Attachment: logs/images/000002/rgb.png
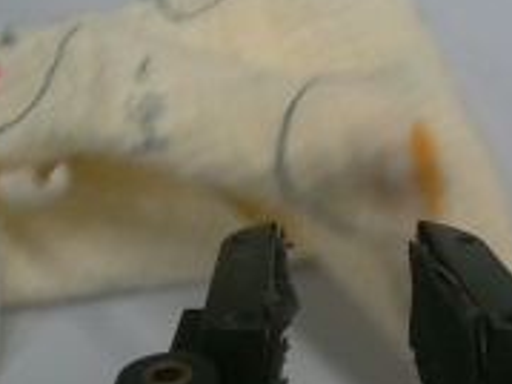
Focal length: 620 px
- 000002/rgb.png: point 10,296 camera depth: 19 centimeters
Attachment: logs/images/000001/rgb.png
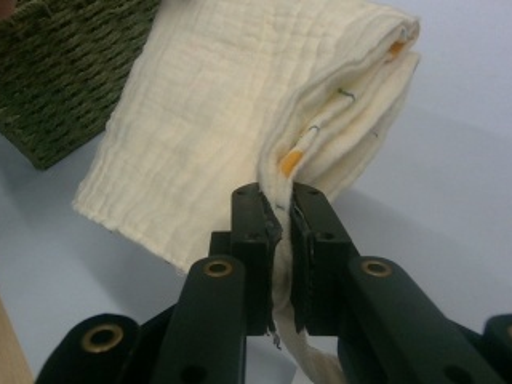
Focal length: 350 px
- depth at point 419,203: 23 centimeters
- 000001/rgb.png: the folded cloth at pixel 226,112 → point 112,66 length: 21 centimeters
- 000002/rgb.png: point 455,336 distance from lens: 8 centimeters
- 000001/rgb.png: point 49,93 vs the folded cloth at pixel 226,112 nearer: the folded cloth at pixel 226,112
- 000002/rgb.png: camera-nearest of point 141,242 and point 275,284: point 275,284
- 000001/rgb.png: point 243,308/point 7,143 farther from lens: point 7,143
